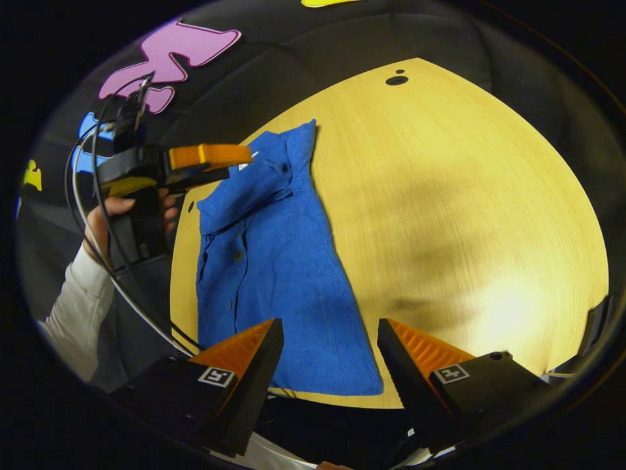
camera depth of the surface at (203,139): 55.0 cm.
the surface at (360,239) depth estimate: 26.5 cm.
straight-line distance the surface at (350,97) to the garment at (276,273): 45.1 cm.
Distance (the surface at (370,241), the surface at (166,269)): 115.4 cm.
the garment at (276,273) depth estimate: 32.1 cm.
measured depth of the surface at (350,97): 37.5 cm.
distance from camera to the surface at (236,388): 6.0 cm.
